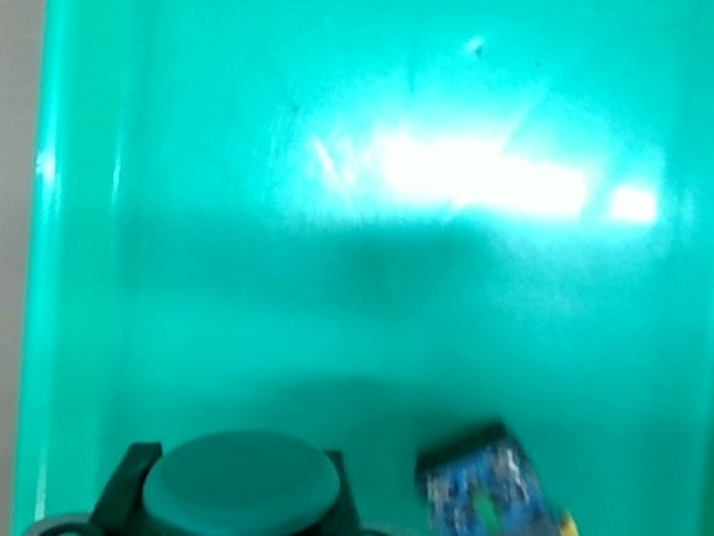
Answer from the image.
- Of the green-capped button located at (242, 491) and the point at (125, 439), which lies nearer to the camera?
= green-capped button located at (242, 491)
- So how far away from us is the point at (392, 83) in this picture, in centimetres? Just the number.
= 24.6
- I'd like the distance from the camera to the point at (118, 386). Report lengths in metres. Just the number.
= 0.262
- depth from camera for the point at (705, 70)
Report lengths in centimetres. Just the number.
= 23.6
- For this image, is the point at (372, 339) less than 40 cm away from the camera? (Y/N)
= Y
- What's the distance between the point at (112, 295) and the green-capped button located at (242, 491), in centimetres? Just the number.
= 15.1
